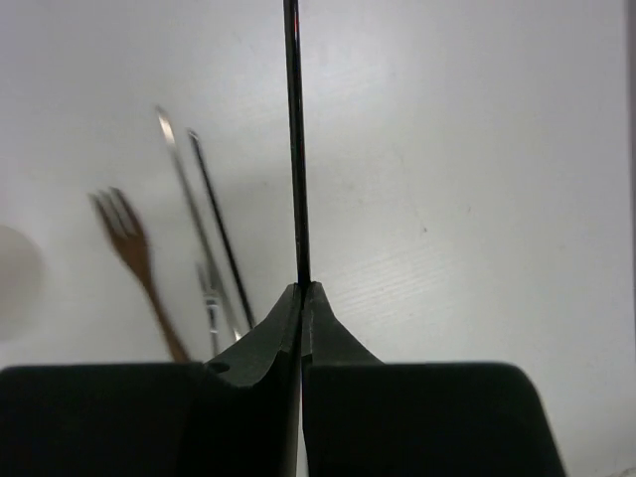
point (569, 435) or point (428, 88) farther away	point (569, 435)
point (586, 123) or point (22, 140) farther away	point (586, 123)
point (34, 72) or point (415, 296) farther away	point (415, 296)
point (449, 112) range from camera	27.9 centimeters
